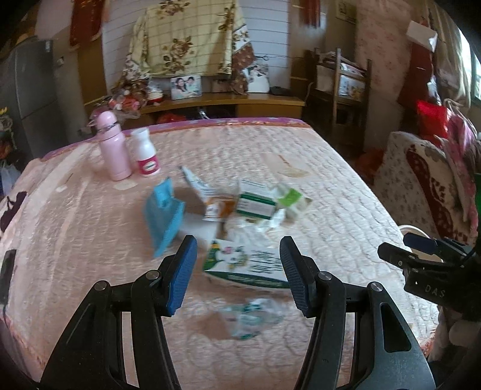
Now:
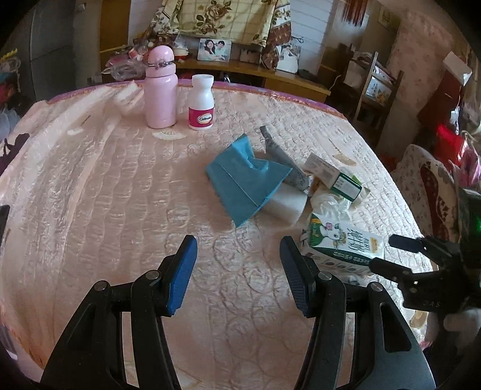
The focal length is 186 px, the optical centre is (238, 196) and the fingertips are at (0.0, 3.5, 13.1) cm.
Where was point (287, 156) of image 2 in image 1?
[197, 189]
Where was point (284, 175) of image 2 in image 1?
[178, 209]
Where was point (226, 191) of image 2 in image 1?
[151, 228]
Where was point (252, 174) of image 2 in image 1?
[161, 212]
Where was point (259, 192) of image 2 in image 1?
[163, 226]
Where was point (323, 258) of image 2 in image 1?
[222, 281]
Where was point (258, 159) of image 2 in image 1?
[171, 198]
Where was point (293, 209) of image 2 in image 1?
[200, 237]
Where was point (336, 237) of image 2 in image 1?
[234, 260]
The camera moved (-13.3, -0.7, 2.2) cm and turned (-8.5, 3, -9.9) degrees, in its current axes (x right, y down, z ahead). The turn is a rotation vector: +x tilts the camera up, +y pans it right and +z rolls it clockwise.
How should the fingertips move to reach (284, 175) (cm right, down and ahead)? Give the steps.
In image 1: (178, 209)
Lens distortion: small
With the camera's turn undone = (178, 209) rotated by (8.5, -3, 9.9) degrees = (168, 170)
Shift in x = 168 - 284 = -116 px
Pixels from centre = 168 - 238 = -70 px
Depth = (focal length * move right - pixels from centre * move ahead) / shift = (186 * (-13.3) - (-70) * 2.2) / (-116) = (-2473.8 - (-154)) / (-116) = -2319.8 / (-116) = 20.0 cm
Right of the camera: about 5.2 cm
Down from the camera: about -2.3 cm
Offset = (right, down, depth) - fingertips = (5.2, -2.3, 20.0) - (0.0, 3.5, 13.1) = (5.2, -5.8, 6.9) cm
Between the fingers? no
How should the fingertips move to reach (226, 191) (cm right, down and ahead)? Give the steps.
In image 1: (151, 228)
Lens distortion: too large to triangulate
Estimated depth: about 22.9 cm
Right of the camera = (x - centre x) * depth / focal length = (226 - 238) * 22.9 / 186 = -1.5 cm
Down from the camera = (y - centre y) * depth / focal length = (191 - 196) * 22.9 / 186 = -0.6 cm
Offset = (right, down, depth) - fingertips = (-1.5, -0.6, 22.9) - (0.0, 3.5, 13.1) = (-1.5, -4.1, 9.8) cm
Between the fingers? no
